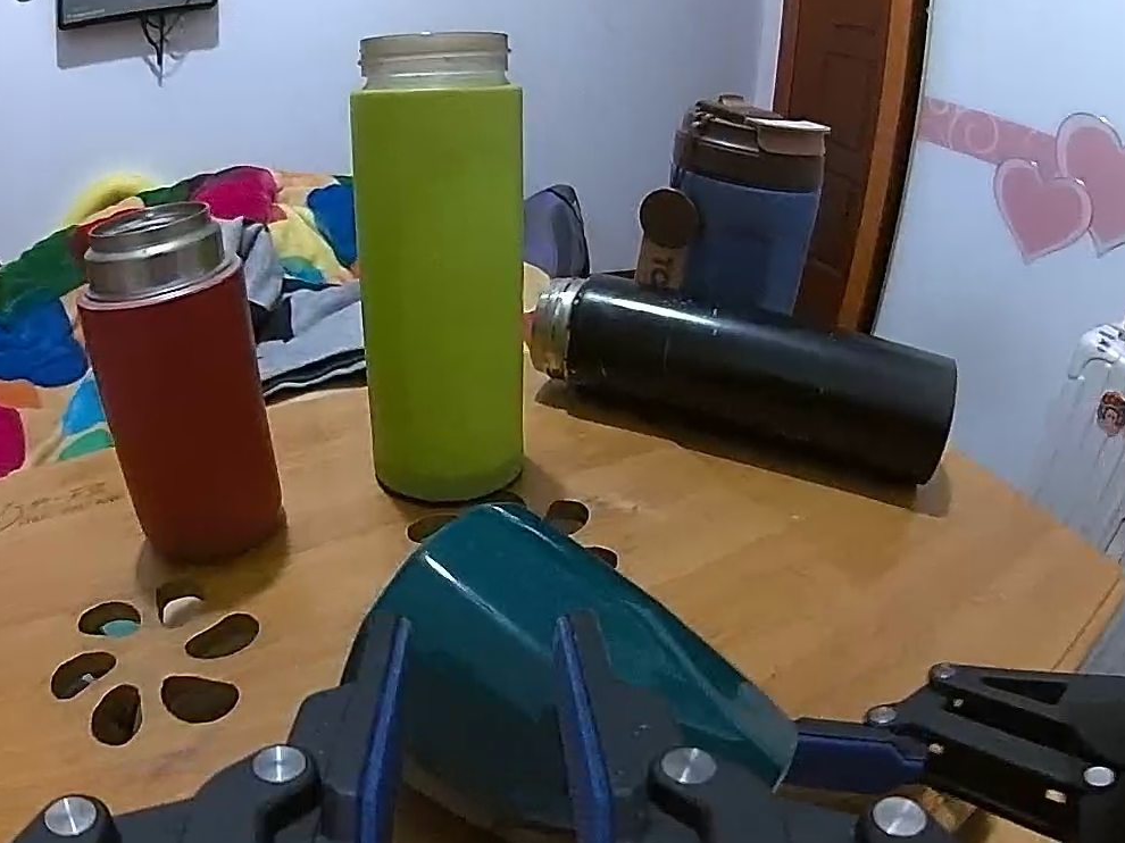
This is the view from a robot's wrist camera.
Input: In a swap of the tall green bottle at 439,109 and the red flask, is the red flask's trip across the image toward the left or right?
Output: Right
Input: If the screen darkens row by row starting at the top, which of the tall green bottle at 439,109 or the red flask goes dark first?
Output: The tall green bottle
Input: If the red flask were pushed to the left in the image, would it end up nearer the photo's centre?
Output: No
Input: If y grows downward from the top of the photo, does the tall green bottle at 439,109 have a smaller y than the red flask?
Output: Yes
